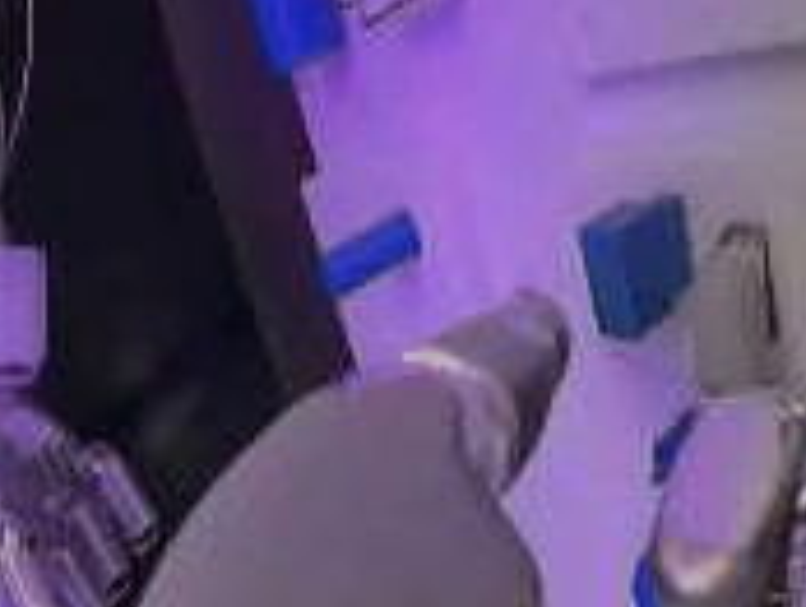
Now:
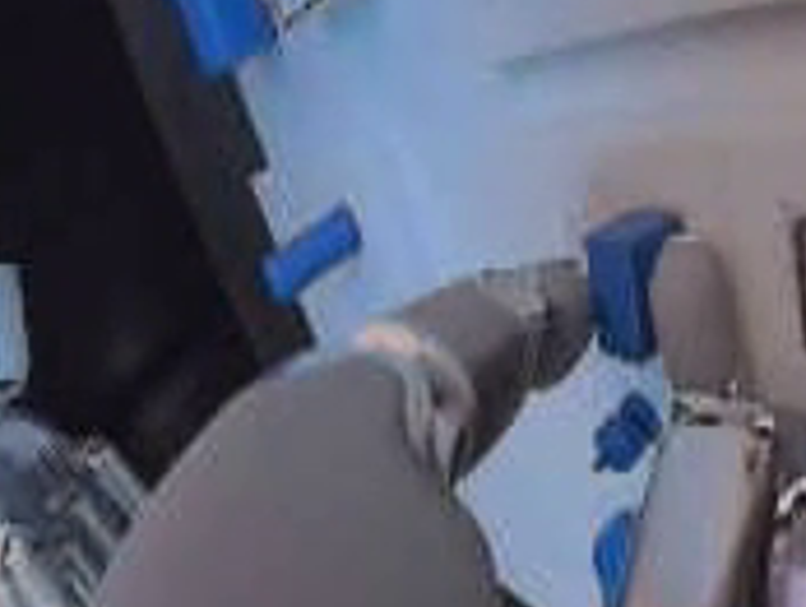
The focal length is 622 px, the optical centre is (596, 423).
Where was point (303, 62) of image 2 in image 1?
[375, 67]
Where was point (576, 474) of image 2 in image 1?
[620, 496]
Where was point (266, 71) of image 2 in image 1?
[330, 75]
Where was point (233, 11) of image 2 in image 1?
[304, 11]
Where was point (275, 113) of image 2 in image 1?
[336, 117]
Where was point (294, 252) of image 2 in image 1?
[342, 256]
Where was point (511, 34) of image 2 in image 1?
[607, 50]
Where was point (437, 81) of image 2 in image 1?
[518, 93]
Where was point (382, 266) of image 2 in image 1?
[440, 274]
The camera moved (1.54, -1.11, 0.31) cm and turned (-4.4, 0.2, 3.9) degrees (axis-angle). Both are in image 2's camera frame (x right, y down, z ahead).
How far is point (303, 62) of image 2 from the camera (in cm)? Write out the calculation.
Match in image 1: (375, 67)
Lens distortion: too large to triangulate
Depth: about 20.9 cm
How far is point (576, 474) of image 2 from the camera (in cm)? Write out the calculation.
Match in image 1: (620, 496)
Lens distortion: too large to triangulate
Depth: about 22.1 cm
